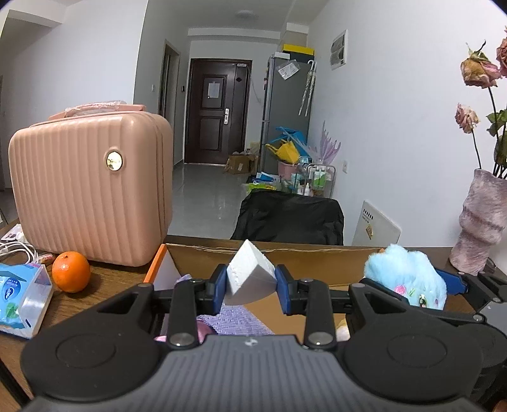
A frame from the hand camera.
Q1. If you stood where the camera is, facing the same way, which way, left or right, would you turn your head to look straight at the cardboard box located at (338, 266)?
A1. right

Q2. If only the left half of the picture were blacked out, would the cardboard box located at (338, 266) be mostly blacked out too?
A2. no

